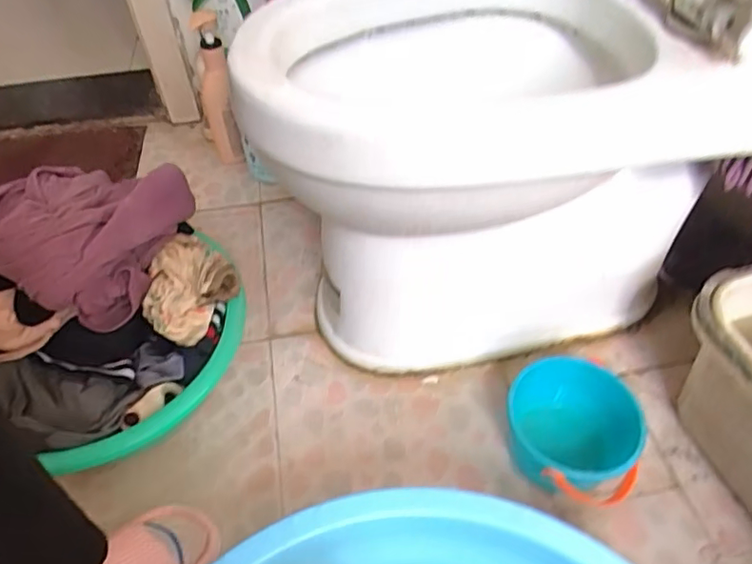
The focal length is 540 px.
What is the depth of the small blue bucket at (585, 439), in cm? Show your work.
Opposite edges: (579, 357), (579, 501)
Real span ≈ 16.4 cm
Apparent span = 501 - 357 = 144 px
Depth = focal length * real span / apparent span = 540 * 16.4 / 144 = 61.5 cm
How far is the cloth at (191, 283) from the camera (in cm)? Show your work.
Opposite edges: (217, 251), (154, 331)
Real span ≈ 11.8 cm
Apparent span = sqrt((217 - 154)^2 + (331 - 251)^2) = 102 px
Depth = focal length * real span / apparent span = 540 * 11.8 / 102 = 62.5 cm
